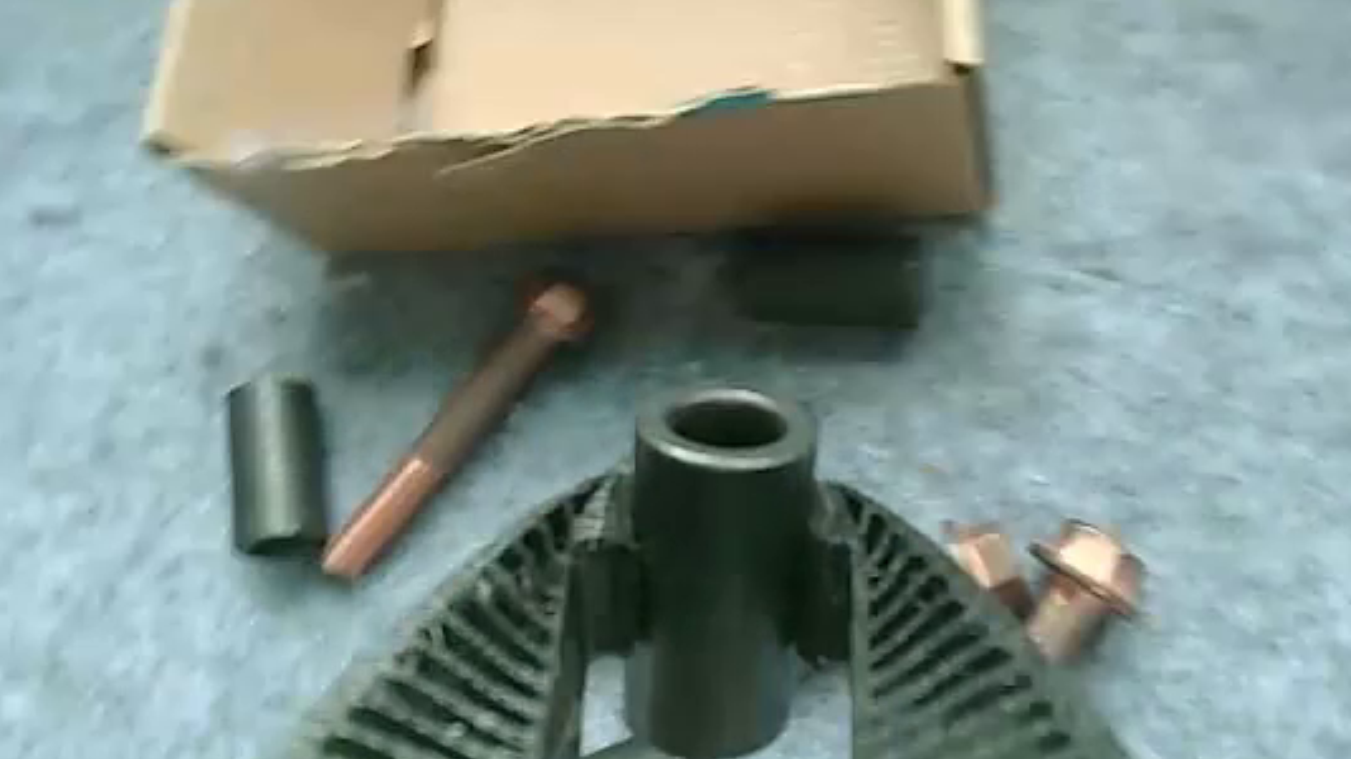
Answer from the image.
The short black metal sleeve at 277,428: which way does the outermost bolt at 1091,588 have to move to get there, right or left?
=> left
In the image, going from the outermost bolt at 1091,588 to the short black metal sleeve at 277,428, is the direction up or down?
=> up
